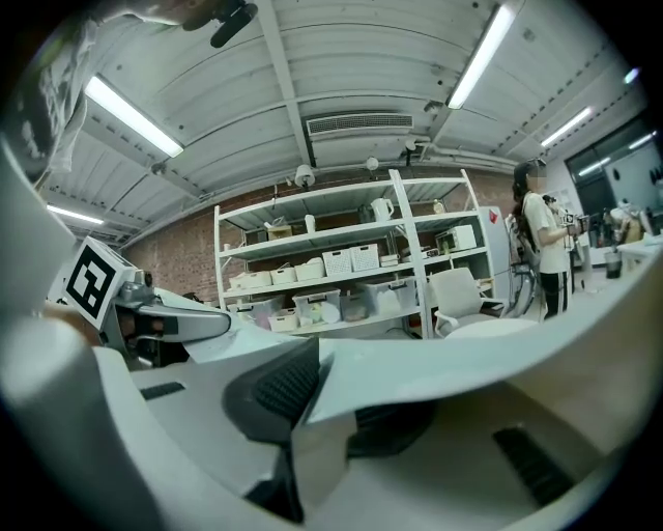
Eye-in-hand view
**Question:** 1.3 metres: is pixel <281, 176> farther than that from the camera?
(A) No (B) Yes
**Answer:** (B) Yes

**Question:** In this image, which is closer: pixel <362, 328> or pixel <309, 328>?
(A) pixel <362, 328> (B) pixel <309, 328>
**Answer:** (B) pixel <309, 328>

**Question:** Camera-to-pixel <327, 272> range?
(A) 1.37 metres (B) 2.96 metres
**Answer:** (A) 1.37 metres

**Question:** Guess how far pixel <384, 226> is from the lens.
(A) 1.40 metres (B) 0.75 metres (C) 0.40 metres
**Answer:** (A) 1.40 metres

